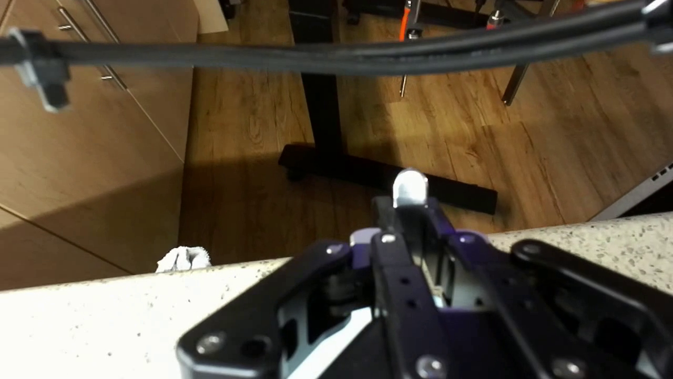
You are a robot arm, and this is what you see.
* **point-to-point distance the pale cloth located at x=184, y=259–pixel x=500, y=181 (cm):** 109
* **true distance pixel x=529, y=191 to pixel x=511, y=130 (cm):** 23
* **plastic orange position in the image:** not in this picture
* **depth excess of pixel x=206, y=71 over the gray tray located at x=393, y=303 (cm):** no gray tray visible
